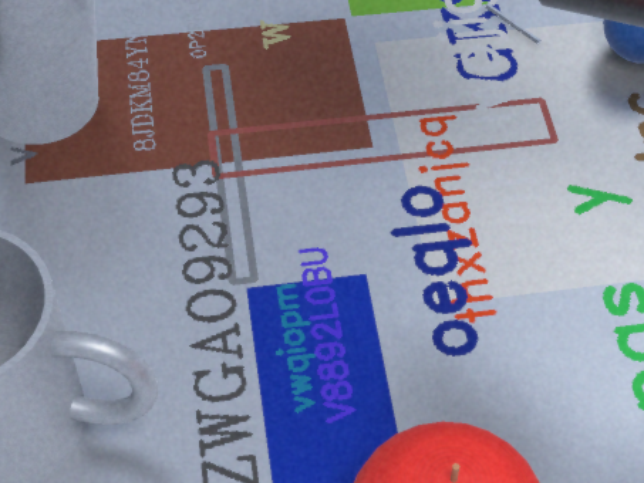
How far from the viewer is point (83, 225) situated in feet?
2.059

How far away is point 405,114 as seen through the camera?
670mm

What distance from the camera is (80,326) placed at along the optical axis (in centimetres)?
59.3

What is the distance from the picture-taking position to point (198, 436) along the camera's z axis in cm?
56.0

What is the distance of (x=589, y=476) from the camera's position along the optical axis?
0.547 m

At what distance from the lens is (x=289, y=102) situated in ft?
2.214

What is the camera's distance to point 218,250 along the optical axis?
61.8 centimetres

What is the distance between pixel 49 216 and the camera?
631 mm
